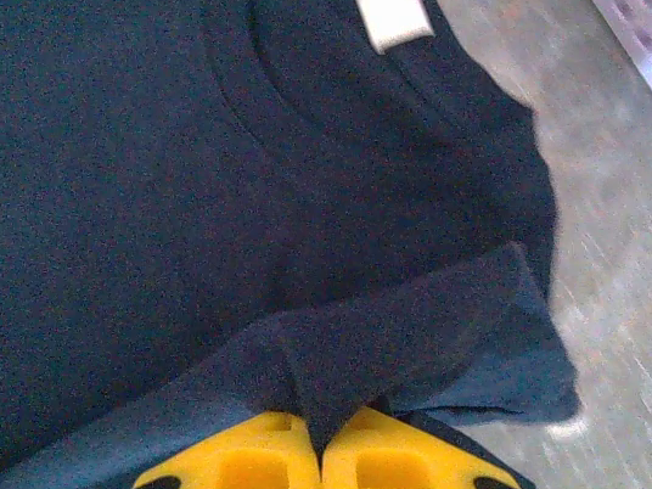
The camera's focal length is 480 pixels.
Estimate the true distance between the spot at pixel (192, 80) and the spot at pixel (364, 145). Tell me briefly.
3.5 inches
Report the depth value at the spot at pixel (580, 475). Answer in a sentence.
The camera is 9.1 inches from the spot at pixel (580, 475).
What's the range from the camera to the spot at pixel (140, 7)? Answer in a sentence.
Its depth is about 9.0 inches.
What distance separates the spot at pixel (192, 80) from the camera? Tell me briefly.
9.0 inches or so.
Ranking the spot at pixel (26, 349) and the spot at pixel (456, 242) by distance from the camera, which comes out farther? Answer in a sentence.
It would be the spot at pixel (26, 349).
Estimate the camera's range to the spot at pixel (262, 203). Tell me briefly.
About 9.0 inches from the camera.
